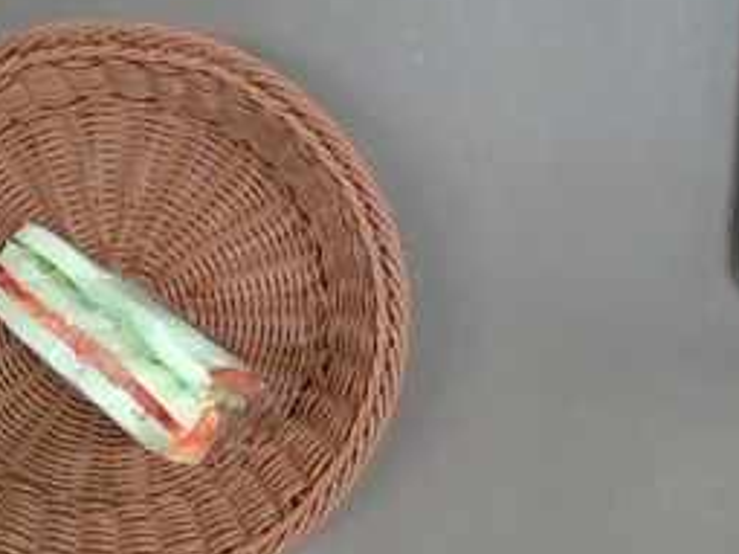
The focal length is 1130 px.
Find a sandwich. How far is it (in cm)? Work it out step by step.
Pixel: (178, 393)
Edge pixels: (82, 390), (149, 296)
Size in pixels = √((149 - 82)² + (390 - 296)²) = 115 px
Real size ≈ 5.3 cm
Depth = focal length · real size / size in pixels = 1130 · 5.3 / 115 = 52.1 cm
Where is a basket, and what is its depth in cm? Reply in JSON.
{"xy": [152, 146], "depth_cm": 57.3}
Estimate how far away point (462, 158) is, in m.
0.60
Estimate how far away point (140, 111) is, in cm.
57.0
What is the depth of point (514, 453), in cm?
63.4
